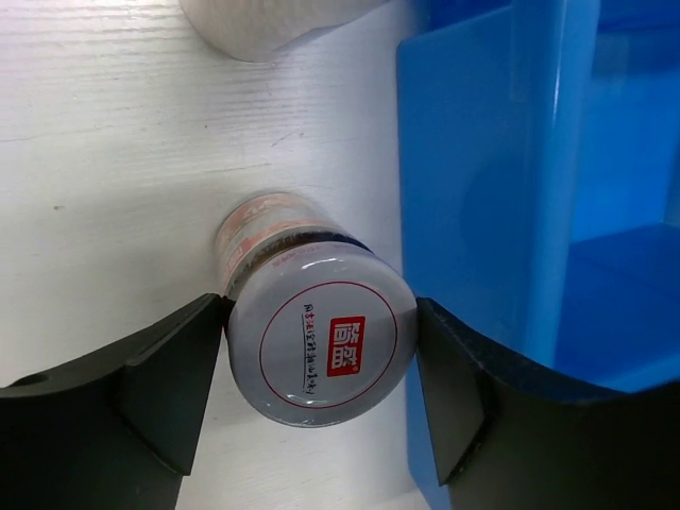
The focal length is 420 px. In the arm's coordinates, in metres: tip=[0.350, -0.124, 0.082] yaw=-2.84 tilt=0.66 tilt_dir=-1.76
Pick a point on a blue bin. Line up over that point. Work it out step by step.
Blue bin: at (539, 106)
Going straight down, the gripper lands at: (316, 305)
Offset right in the picture ≈ 0.058 m
Offset up in the picture ≈ 0.066 m
Picture right, in the arm's axes = (cos(yaw), sin(yaw)) = (cos(-2.84), sin(-2.84)) = (-0.955, -0.297)
Picture up, in the arm's axes = (-sin(yaw), cos(yaw)) = (0.297, -0.955)
Move = offset right × picture right + offset up × picture up = 0.058 × (-0.955, -0.297) + 0.066 × (0.297, -0.955) = (-0.036, -0.080) m
New position = tip + move = (0.350, -0.124) + (-0.036, -0.080) = (0.314, -0.204) m
Length of the move = √((-0.036)² + (-0.080)²) = 0.088 m
Lined up to begin with (within 0.02 m)? 0.088 ≥ 0.02, so no
